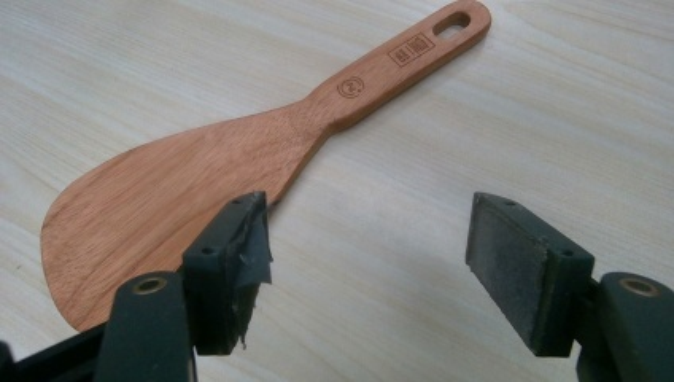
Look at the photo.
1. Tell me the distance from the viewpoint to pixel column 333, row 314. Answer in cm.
Approximately 13.2 cm
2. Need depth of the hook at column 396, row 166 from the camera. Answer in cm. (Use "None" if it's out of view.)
None
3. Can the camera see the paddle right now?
Yes
